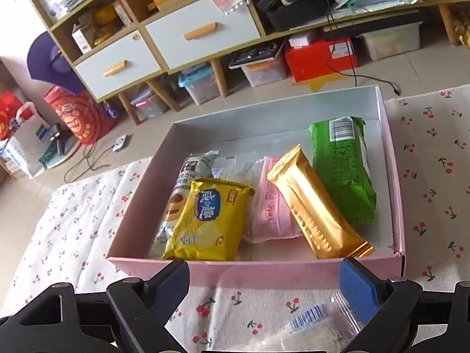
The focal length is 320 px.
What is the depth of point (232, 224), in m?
0.254
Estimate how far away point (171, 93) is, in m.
1.235
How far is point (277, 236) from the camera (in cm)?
25.3
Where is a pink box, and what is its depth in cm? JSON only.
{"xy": [267, 129], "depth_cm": 36.6}
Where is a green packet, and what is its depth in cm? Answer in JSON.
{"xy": [339, 151], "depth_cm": 25.5}
